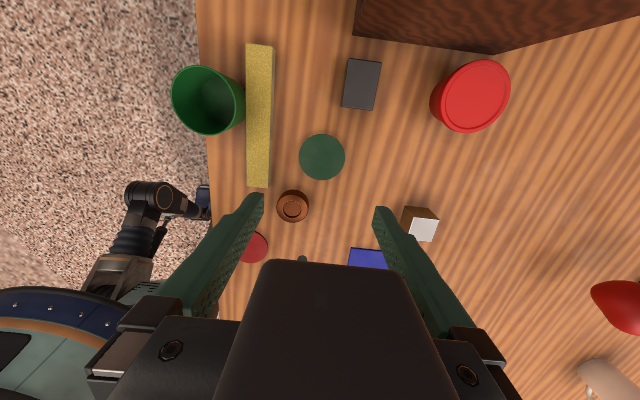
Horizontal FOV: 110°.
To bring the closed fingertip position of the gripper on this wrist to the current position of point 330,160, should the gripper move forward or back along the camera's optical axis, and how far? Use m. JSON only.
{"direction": "forward", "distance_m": 0.201}

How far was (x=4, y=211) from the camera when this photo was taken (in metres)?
1.306

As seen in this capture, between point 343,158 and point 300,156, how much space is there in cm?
7.0

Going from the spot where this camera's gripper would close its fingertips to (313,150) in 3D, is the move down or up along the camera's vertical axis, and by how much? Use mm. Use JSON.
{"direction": "up", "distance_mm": 86}

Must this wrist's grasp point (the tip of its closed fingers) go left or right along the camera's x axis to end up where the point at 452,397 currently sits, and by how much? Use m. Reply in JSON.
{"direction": "right", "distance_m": 0.017}

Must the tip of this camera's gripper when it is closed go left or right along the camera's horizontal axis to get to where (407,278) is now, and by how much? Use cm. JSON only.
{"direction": "right", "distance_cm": 4.0}

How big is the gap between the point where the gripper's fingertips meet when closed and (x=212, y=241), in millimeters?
82

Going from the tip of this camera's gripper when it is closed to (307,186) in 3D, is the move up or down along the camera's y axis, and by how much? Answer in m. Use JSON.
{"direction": "up", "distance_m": 0.031}

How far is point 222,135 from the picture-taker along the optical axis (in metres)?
0.363

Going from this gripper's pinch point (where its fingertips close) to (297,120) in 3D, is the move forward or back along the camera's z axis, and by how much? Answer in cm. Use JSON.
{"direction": "forward", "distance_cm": 18.4}

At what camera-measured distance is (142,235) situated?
0.744m

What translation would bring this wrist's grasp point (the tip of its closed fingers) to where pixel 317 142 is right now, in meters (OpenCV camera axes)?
(-0.003, -0.098, 0.190)

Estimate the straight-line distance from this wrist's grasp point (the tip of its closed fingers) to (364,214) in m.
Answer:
0.261

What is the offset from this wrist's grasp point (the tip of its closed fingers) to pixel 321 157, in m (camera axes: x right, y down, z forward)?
(0.003, -0.076, 0.200)

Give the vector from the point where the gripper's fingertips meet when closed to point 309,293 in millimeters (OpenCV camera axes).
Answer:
(-1, 10, -127)

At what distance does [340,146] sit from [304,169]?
6.9 cm

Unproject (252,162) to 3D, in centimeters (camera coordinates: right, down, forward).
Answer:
(-10.6, -5.9, 35.7)

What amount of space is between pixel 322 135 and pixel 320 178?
0.070 m

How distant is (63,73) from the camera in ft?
3.359

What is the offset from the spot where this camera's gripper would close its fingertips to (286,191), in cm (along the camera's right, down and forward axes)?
(-5.8, -2.2, 22.5)
